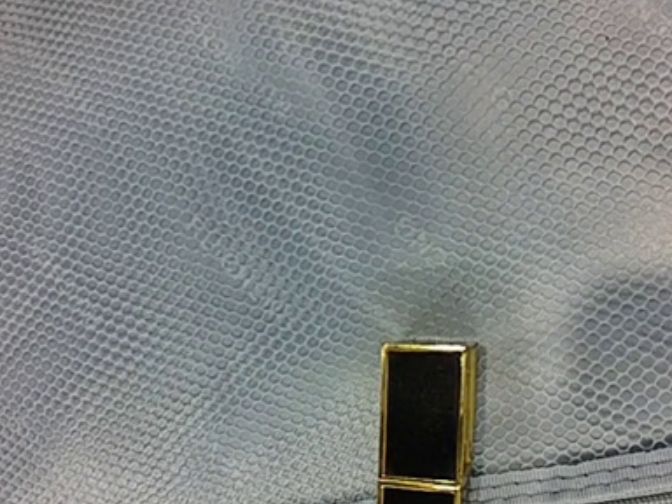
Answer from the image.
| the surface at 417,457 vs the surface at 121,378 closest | The surface at 417,457 |
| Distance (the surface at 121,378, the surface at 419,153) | 0.12 meters |
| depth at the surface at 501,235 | 0.15 meters |
